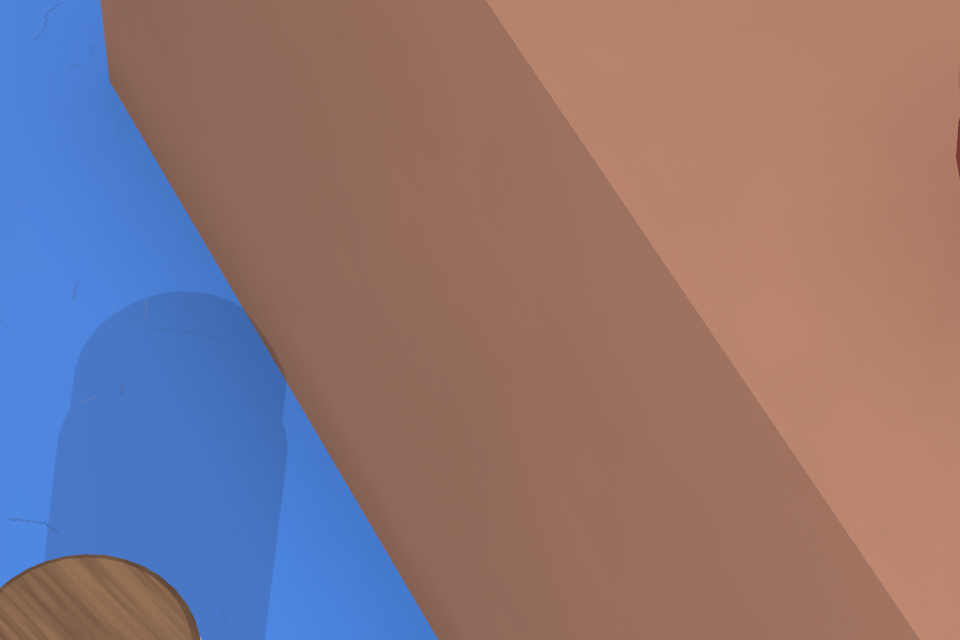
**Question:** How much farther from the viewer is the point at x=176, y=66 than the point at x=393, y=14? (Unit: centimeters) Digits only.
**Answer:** 21.0

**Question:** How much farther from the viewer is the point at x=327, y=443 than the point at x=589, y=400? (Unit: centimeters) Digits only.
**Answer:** 24.2

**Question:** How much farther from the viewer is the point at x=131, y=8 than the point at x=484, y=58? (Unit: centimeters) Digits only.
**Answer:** 27.9

